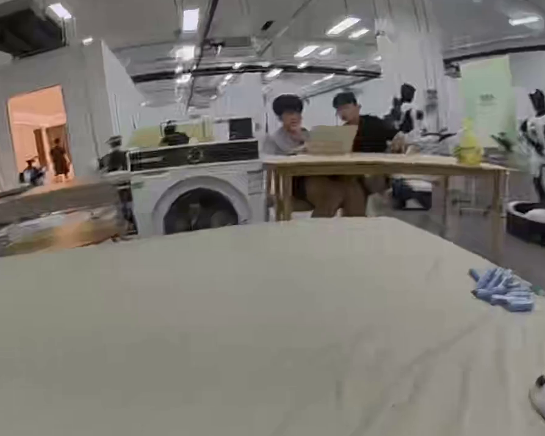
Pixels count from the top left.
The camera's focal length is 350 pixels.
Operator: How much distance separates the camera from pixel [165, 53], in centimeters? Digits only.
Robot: 712.6
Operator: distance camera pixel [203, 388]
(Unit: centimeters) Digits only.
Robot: 35.0
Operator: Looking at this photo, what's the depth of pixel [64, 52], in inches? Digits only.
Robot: 202.3
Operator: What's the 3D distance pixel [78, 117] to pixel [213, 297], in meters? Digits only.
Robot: 6.169
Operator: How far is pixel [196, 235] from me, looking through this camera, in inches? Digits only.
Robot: 40.7
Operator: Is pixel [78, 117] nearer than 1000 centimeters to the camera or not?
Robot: yes
